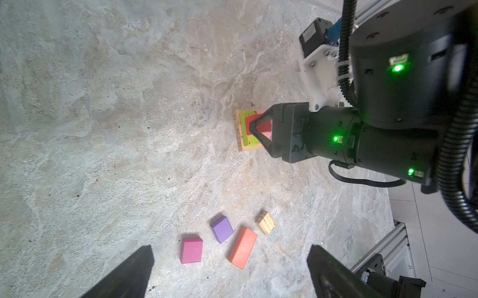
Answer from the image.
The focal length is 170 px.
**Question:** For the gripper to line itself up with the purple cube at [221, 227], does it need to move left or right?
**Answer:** left

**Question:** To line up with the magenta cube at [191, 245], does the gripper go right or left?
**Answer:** left

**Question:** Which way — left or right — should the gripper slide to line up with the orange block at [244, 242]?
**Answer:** right

